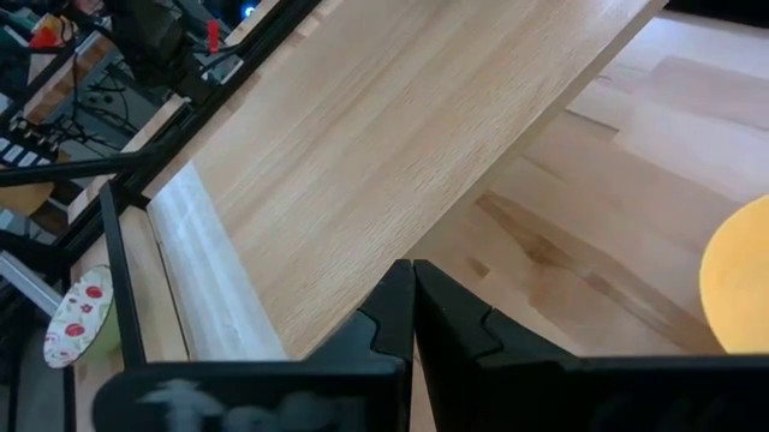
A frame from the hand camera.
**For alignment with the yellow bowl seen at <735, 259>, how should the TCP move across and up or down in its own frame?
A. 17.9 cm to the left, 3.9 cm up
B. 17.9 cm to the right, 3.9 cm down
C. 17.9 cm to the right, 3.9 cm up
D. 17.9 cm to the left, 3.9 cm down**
B. 17.9 cm to the right, 3.9 cm down

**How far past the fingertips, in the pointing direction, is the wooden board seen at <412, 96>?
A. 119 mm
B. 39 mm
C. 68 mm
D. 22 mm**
A. 119 mm

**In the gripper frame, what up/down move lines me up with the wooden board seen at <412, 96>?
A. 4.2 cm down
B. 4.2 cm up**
B. 4.2 cm up

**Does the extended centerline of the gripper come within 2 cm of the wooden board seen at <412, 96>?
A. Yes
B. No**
B. No

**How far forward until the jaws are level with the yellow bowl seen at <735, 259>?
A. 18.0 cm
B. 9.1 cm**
B. 9.1 cm

